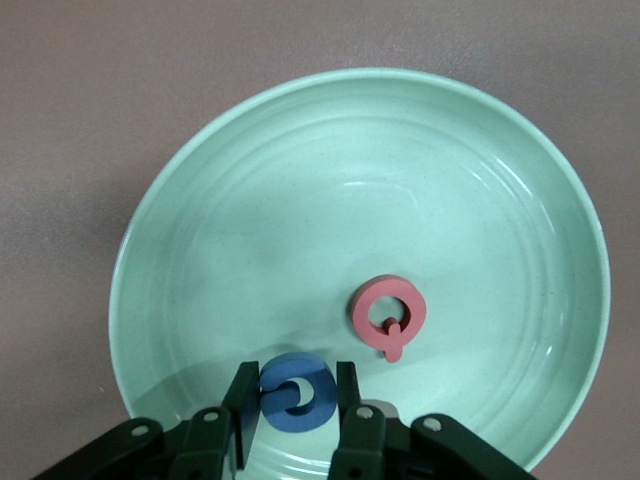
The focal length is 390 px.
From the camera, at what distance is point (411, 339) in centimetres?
17.3

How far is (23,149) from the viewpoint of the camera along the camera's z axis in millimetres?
153

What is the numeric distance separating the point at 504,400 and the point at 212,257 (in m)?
0.15

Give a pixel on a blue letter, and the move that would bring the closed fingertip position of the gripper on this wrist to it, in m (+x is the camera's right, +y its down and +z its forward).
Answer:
(297, 392), offset (0.001, -0.001, -0.013)

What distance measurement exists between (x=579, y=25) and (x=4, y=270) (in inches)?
10.32

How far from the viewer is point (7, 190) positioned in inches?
6.11

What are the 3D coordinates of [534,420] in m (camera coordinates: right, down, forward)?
(0.097, 0.082, 0.175)

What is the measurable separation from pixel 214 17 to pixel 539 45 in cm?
13.3

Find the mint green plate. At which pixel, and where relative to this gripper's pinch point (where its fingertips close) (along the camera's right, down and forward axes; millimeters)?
(349, 150), offset (22, -97, -5)

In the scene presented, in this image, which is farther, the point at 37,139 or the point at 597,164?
the point at 597,164

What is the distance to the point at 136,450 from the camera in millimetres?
101

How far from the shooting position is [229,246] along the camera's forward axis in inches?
6.39

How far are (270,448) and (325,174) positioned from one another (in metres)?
0.13

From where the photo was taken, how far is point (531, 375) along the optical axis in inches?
7.03

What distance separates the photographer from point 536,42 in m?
0.16

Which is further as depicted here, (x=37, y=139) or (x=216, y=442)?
(x=37, y=139)

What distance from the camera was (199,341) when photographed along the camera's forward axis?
0.550 ft

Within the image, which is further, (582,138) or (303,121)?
(582,138)

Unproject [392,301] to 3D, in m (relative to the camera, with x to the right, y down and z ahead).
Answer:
(0.032, 0.027, 0.174)
